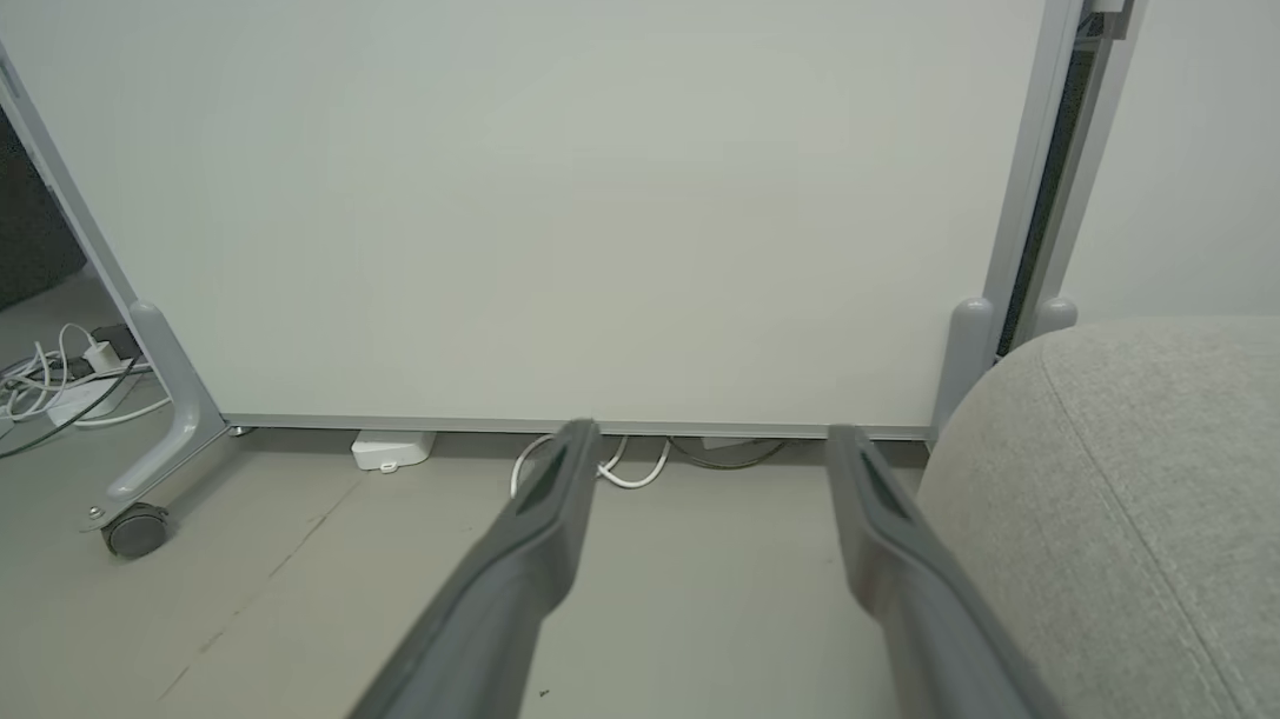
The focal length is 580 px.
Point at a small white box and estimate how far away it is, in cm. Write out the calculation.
Location: (392, 448)
Edges: (352, 451), (430, 451)
Apparent size = 430 - 352 = 78 px
True size ≈ 9.9 cm
Distance = focal length × true size / apparent size = 580 × 9.9 / 78 = 73.6 cm
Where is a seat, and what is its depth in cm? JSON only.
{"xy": [1206, 485], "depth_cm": 20.3}
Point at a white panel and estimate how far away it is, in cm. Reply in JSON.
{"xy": [558, 202], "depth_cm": 56.6}
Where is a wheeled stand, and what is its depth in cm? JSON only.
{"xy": [136, 530], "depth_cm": 65.4}
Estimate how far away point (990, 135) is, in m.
0.500
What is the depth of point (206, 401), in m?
0.752
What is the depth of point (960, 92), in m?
0.482
